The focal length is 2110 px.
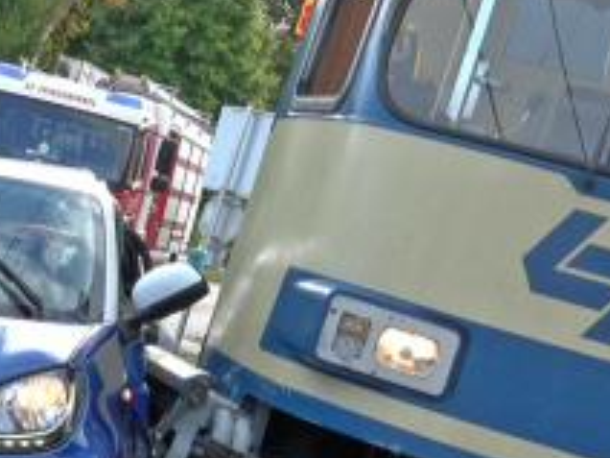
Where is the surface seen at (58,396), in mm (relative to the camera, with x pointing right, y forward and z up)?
(-760, 6499, -516)

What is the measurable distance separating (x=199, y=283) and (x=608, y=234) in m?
1.46

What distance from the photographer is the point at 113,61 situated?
63.4m

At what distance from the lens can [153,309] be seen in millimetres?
7482

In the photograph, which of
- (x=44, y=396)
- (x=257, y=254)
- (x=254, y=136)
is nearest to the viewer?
(x=44, y=396)

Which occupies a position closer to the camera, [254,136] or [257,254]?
[257,254]

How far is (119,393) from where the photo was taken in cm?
723

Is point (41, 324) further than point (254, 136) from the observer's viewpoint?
No

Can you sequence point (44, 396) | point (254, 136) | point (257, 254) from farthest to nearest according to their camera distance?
point (254, 136) → point (257, 254) → point (44, 396)

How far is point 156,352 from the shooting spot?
27.7ft

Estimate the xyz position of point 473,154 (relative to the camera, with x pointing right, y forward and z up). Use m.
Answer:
(0.57, 7.26, 0.25)

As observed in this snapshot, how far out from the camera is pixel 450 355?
23.3ft

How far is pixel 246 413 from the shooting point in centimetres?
756

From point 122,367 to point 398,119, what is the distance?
51.1 inches

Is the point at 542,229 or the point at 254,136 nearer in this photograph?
the point at 542,229

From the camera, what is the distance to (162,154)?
28.8 metres

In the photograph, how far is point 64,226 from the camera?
7767 millimetres

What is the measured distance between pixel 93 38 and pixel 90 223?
5513cm

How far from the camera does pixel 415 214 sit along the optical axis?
7.26 m

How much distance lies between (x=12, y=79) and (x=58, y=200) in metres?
18.6

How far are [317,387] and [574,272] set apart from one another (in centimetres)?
95

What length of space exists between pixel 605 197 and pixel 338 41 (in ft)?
4.73

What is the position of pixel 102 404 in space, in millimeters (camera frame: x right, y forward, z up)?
(-661, 6855, -572)
